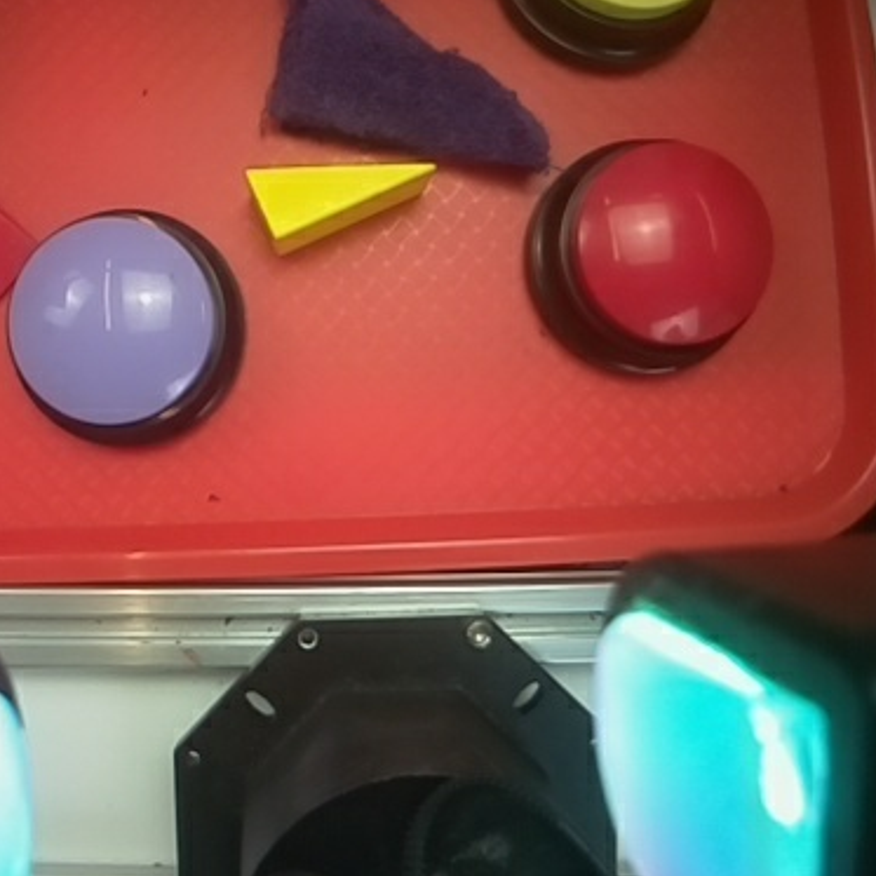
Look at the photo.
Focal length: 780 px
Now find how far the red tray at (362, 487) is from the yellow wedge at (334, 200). ~10.4 centimetres
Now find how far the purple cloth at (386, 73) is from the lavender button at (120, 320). ~13.1 centimetres
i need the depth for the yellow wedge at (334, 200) Looks like 26.2 centimetres.
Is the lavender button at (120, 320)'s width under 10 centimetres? yes
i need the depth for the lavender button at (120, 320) Estimated at 25.6 centimetres.
